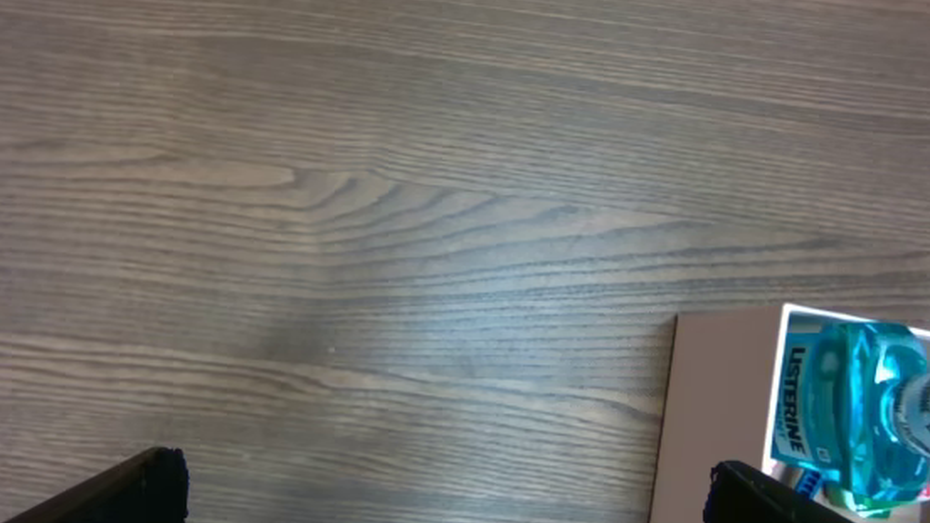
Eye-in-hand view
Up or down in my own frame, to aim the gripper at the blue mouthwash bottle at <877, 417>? down
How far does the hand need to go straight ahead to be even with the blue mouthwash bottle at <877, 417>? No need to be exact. 11 cm
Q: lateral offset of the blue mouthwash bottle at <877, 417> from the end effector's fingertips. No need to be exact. right 18 cm
